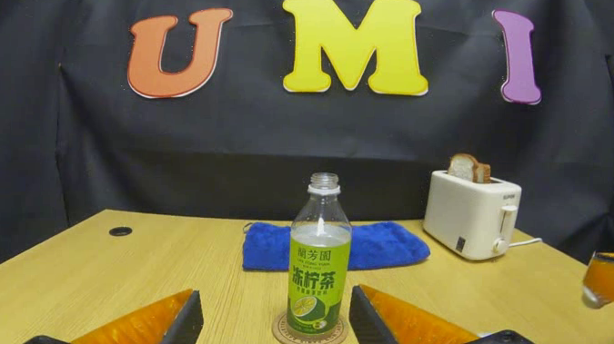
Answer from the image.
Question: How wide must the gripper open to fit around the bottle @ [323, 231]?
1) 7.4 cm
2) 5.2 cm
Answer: 2

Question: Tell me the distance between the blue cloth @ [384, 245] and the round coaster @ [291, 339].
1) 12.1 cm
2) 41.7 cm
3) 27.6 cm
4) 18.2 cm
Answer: 3

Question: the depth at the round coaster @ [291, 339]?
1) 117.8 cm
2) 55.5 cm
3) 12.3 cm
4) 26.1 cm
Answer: 4

